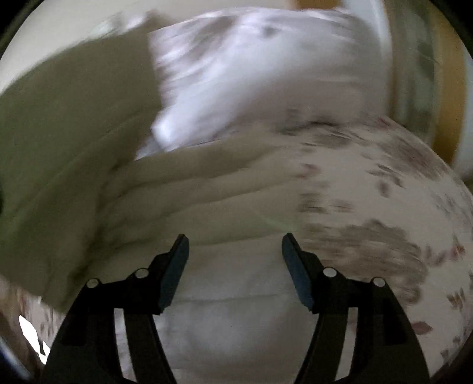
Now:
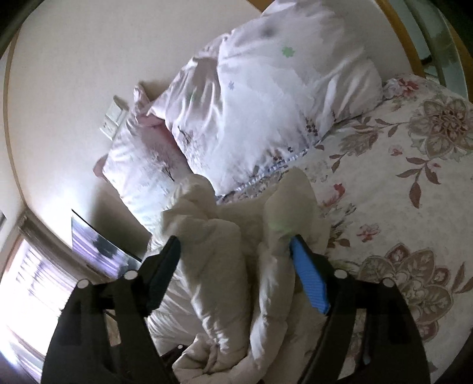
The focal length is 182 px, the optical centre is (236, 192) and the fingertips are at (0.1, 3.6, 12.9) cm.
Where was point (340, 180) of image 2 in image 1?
[311, 161]
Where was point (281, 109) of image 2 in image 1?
[276, 85]
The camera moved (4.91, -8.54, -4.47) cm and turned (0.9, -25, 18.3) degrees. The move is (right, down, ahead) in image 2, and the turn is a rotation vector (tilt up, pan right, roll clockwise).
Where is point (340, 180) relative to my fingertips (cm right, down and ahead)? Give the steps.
In image 1: (311, 161)
Lens distortion: too large to triangulate
Depth ≈ 25.7 cm
Right of the camera ≈ 16.7 cm
Down from the camera ≈ -2.0 cm
Offset = (right, down, depth) - fingertips = (16.7, -2.0, 25.7) - (0.1, 3.6, 12.9) = (16.6, -5.6, 12.8) cm
Between the fingers? no
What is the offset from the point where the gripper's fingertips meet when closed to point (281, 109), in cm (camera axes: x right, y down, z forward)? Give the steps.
In image 1: (276, 85)
Lens distortion: too large to triangulate
Depth ≈ 30.2 cm
Right of the camera ≈ 8.3 cm
Down from the camera ≈ -15.3 cm
Offset = (right, down, depth) - fingertips = (8.3, -15.3, 30.2) - (0.1, 3.6, 12.9) = (8.2, -18.9, 17.3) cm
Between the fingers? no
